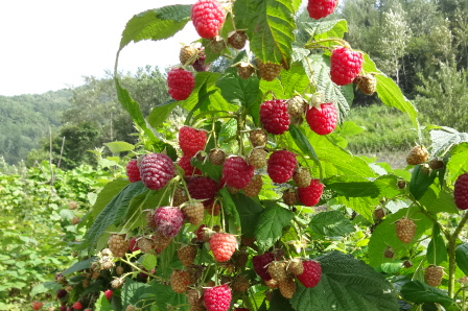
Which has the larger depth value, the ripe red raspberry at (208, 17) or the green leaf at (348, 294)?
green leaf
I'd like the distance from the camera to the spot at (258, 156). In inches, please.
12.9
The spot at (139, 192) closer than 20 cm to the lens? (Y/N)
N
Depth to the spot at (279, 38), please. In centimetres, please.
31.0
